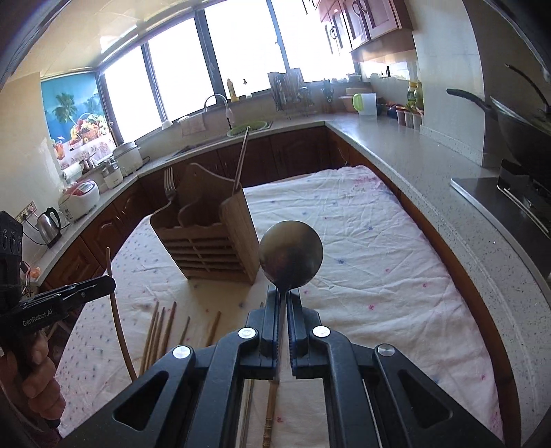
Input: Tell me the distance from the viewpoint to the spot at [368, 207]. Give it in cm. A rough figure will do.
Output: 42 centimetres
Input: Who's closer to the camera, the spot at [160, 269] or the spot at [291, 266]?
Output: the spot at [291, 266]
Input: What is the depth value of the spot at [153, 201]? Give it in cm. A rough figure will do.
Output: 148 centimetres
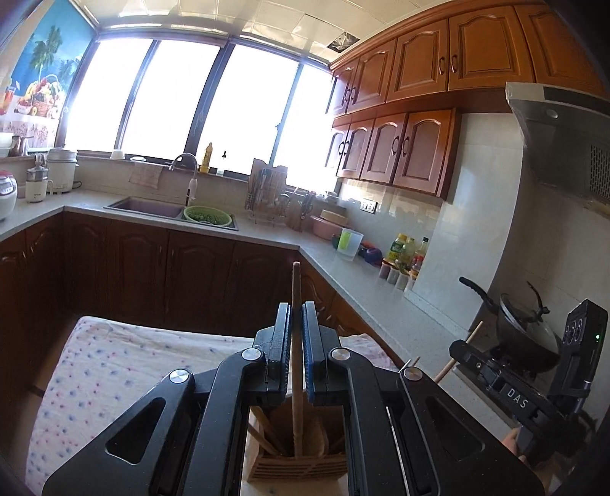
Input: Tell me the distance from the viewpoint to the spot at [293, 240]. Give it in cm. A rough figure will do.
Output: 141 centimetres
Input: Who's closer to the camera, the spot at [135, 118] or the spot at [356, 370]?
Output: the spot at [356, 370]
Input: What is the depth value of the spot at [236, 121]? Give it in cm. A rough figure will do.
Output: 165 centimetres
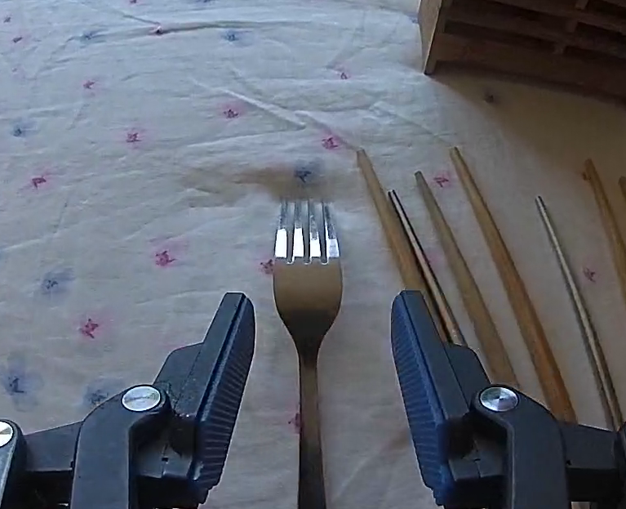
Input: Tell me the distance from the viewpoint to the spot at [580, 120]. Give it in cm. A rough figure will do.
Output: 24 centimetres
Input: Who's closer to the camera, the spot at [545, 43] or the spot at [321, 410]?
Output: the spot at [321, 410]
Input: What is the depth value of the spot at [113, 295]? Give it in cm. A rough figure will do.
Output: 17 centimetres
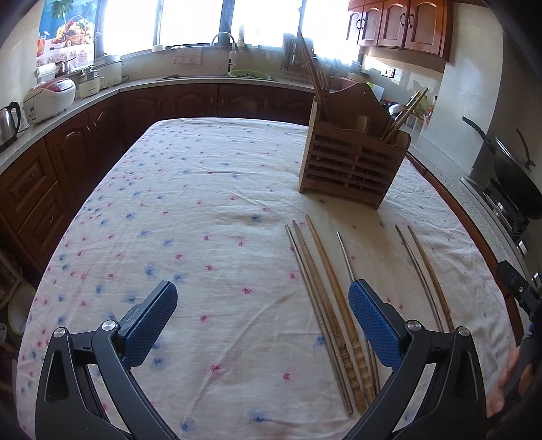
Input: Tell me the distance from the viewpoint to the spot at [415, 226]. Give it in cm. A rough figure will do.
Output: 30 centimetres
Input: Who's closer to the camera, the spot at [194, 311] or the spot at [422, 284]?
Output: the spot at [194, 311]
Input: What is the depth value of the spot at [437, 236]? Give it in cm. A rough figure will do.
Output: 29 centimetres
